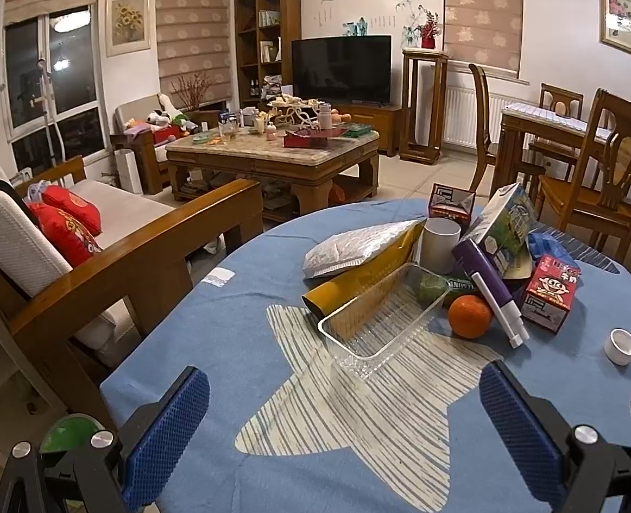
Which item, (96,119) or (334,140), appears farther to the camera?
(96,119)

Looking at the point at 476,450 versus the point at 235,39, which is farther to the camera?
the point at 235,39

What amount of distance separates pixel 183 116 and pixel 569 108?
3802 mm

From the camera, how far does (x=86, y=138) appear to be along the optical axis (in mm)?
2709

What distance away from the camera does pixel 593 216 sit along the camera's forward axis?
1.090m

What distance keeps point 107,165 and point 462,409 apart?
3.764 m

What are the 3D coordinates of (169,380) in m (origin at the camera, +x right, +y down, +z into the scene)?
(-0.121, 0.099, 0.241)

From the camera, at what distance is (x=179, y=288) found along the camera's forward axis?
86.7 centimetres

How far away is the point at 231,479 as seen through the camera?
17.3 cm

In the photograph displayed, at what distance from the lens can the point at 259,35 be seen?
3.504m

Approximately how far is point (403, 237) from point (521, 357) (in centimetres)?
15.7

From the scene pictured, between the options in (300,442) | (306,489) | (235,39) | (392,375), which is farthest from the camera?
(235,39)

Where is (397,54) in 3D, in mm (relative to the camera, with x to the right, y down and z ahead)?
(826, -2173, 3022)

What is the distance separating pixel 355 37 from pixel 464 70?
116.9cm

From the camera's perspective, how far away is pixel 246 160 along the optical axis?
1.870 meters

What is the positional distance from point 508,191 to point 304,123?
1914 mm

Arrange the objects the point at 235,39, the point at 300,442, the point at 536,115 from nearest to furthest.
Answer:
1. the point at 300,442
2. the point at 536,115
3. the point at 235,39

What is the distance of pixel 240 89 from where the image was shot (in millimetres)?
4093

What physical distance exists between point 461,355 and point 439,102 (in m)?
3.170

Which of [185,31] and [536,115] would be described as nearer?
[536,115]

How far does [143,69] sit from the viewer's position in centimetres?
288.1

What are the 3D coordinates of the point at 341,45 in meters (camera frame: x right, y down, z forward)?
(0.227, -2.274, 3.069)

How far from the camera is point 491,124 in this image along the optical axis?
2739 millimetres
